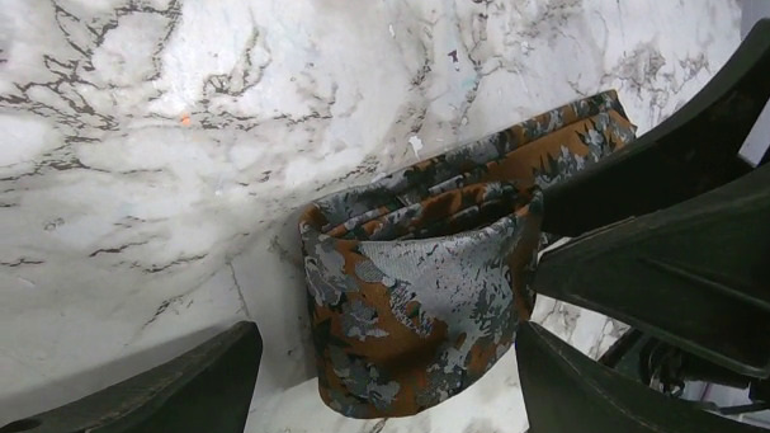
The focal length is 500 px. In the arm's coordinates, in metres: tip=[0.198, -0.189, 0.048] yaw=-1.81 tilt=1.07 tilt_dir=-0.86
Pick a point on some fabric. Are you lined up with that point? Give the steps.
Fabric: at (421, 257)
Going straight down, the gripper lands at: (387, 333)
Error right in the picture ≈ -0.002 m
Error up in the picture ≈ 0.023 m
Picture right, in the arm's axes = (cos(yaw), sin(yaw)) = (cos(-1.81), sin(-1.81)) = (-0.237, -0.972)
Picture up, in the arm's axes = (-sin(yaw), cos(yaw)) = (0.972, -0.237)
Move = error right × picture right + error up × picture up = -0.002 × (-0.237, -0.972) + 0.023 × (0.972, -0.237) = (0.023, -0.004) m
New position = tip + move = (0.198, -0.189) + (0.023, -0.004) = (0.221, -0.193) m
Distance to move = √(0.023² + (-0.004)²) = 0.023 m
Lined up (within 0.02 m)? 0.023 ≥ 0.02, so no
